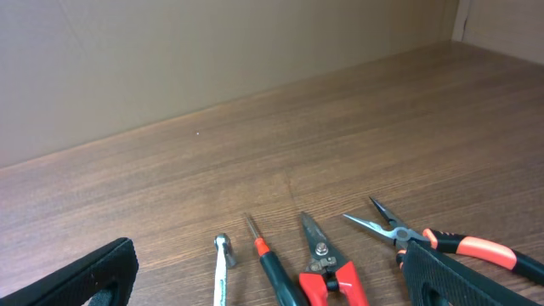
<question>What distance lies between the small silver wrench at (x=223, y=263) and the tips of the gripper? In m, please.</question>
<answer>My estimate: 0.190 m.</answer>
<question>How much further along its pointing direction must the tool tip go to reach the level of the red-and-black screwdriver at (x=268, y=254)? In m, please.</question>
<answer>Roughly 0.133 m.</answer>
<question>How far apart sideways are the gripper tips and the red-and-black screwdriver at (x=268, y=254), and in what direction? In m, please.</question>
<answer>0.002 m to the left, more or less.</answer>
